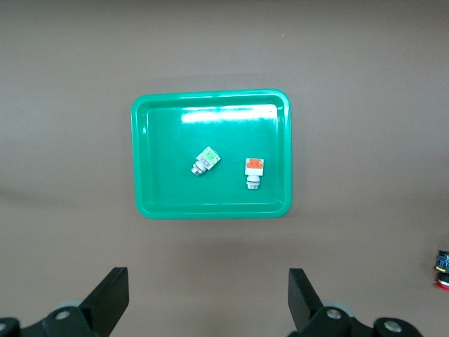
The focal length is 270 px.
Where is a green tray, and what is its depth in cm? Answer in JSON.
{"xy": [243, 124], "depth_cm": 58.4}
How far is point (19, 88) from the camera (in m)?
0.615
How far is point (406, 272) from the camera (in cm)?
58.4
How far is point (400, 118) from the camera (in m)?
0.559
